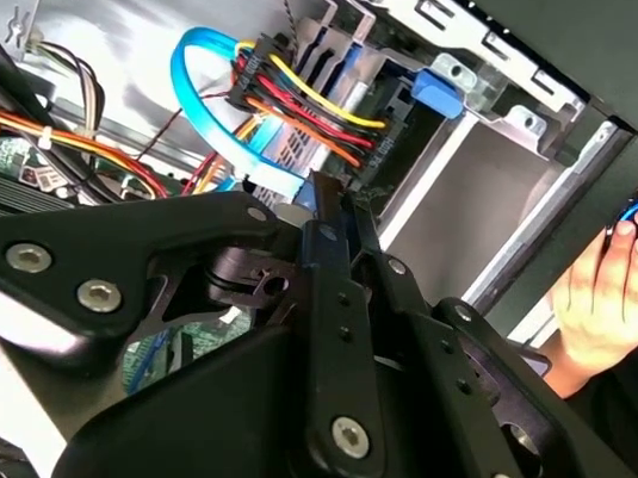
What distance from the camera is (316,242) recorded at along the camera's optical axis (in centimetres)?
11.5

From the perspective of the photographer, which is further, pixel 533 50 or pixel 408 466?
pixel 533 50

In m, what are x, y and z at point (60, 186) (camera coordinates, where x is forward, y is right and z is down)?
(0.272, -0.153, -0.031)

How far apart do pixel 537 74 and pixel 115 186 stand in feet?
0.787

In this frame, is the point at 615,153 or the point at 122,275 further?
the point at 615,153

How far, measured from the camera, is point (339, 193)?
14.8 centimetres

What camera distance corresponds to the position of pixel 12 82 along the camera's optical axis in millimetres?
177

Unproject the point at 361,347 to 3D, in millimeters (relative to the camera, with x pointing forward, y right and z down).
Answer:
(82, 7, 19)

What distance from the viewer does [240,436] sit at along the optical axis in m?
0.064

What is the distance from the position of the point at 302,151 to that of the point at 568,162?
9.6cm

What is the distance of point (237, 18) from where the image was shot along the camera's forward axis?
275 millimetres

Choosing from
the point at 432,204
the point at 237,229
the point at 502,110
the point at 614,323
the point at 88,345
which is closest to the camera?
the point at 88,345

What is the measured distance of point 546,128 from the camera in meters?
0.171

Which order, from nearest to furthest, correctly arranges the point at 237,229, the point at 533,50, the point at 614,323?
1. the point at 237,229
2. the point at 533,50
3. the point at 614,323

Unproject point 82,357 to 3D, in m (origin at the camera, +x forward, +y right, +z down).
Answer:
(0.065, -0.034, 0.017)

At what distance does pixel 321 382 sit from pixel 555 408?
5.7 centimetres

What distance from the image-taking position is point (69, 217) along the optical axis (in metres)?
0.079

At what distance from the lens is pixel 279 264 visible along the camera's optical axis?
111 mm

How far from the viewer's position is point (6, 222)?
0.071 meters

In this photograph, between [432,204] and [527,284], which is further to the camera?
[432,204]

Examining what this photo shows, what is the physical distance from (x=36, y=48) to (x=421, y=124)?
19.4 centimetres

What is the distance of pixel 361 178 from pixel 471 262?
0.089m

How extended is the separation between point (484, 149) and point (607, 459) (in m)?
0.181
